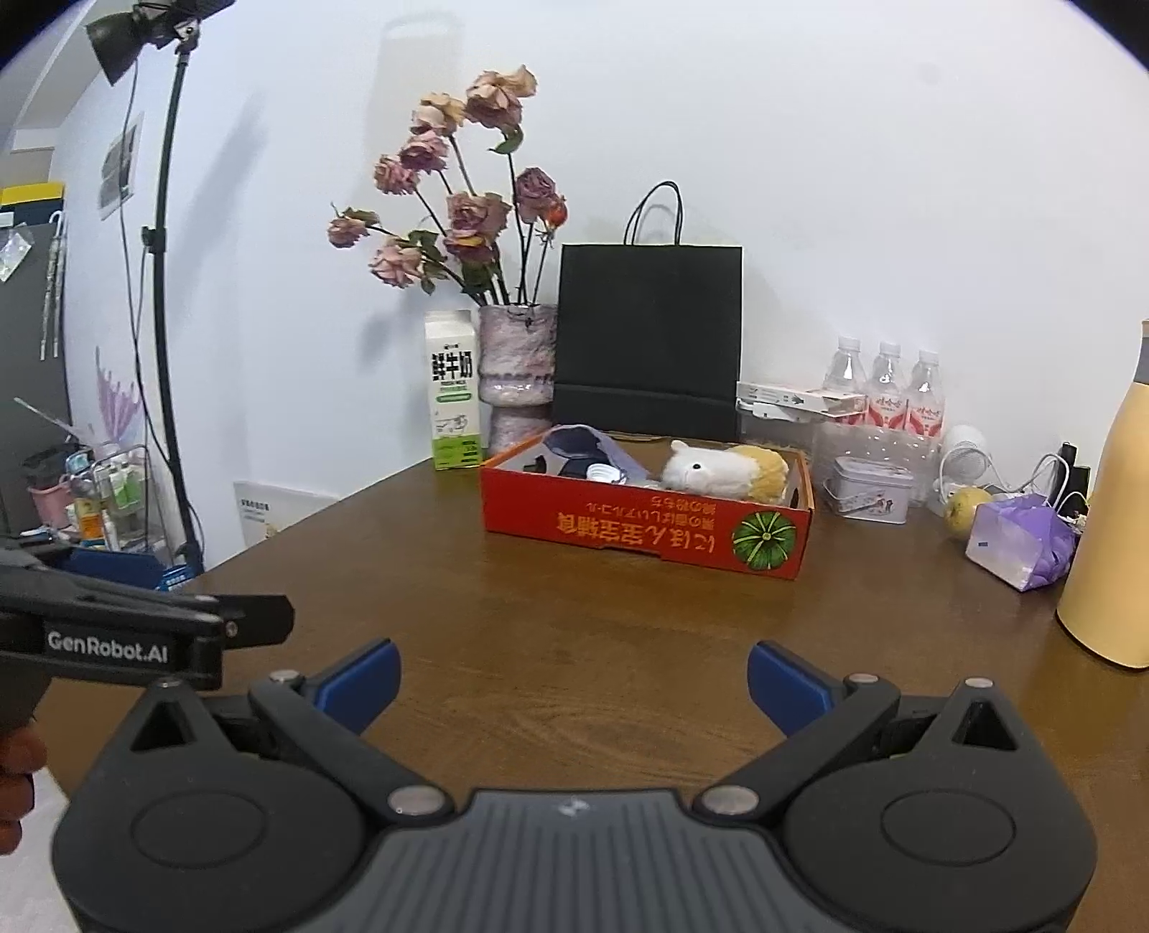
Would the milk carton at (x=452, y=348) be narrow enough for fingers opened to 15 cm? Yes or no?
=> Yes
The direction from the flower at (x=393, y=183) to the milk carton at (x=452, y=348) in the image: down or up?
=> Down
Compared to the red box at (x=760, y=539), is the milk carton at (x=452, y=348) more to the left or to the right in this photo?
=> Left
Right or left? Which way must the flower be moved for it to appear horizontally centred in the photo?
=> Right
